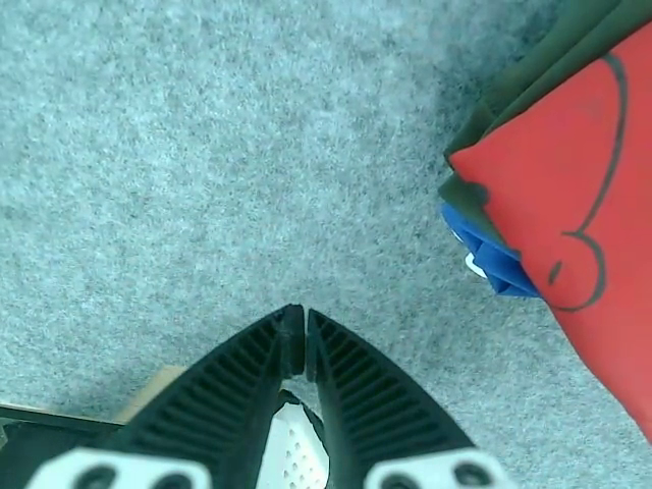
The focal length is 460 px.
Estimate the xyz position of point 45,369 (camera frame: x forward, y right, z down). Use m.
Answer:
(0.258, -0.163, 0.070)

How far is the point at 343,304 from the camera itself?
0.756ft

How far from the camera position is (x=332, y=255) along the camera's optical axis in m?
0.218

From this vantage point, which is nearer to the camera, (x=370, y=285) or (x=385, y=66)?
(x=385, y=66)

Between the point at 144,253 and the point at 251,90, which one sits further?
the point at 144,253

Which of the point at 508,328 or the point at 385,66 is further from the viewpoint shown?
the point at 508,328

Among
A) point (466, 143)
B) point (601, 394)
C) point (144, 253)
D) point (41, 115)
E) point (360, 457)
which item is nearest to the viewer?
point (360, 457)

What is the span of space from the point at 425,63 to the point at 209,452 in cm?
15.5

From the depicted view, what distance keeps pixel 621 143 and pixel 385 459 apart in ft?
0.365

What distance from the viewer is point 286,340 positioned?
0.386ft

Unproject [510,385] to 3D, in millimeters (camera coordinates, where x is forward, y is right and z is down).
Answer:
(252, 96, 77)

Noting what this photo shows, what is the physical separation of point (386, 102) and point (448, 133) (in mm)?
29

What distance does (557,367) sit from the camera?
24.7 centimetres

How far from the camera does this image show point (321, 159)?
0.197m

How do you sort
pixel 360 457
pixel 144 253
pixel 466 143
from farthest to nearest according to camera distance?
pixel 144 253, pixel 466 143, pixel 360 457

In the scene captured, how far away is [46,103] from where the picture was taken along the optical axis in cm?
19.0

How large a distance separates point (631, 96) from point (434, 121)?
0.241 feet

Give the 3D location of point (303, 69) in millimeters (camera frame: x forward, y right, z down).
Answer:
(181, -13, -69)

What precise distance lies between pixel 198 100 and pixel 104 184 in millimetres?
60

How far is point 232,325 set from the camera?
0.783ft

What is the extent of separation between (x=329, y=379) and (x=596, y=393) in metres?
0.216

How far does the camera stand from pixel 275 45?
0.177 meters

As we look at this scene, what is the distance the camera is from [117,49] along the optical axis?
180 mm
